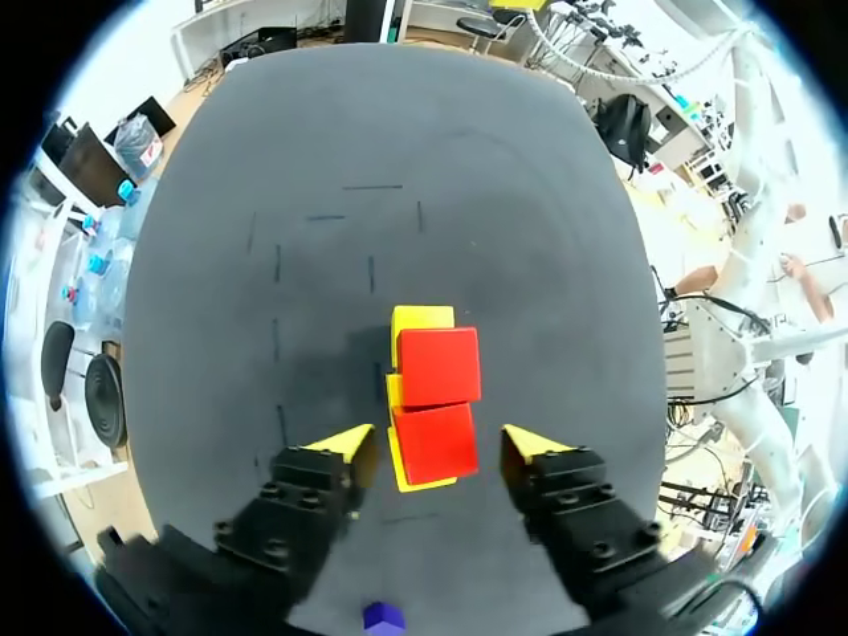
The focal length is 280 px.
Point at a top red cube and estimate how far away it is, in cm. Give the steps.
Location: (437, 358)
Edges: (399, 368), (478, 364)
Apparent span = sqrt((478 - 399)^2 + (368 - 364)^2) = 79 px
Actual span: about 3.2 cm
Depth = focal length * actual span / apparent span = 280 * 3.2 / 79 = 11.3 cm
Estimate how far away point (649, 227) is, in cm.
150.5
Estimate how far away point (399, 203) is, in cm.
24.6
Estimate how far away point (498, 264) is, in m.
0.257
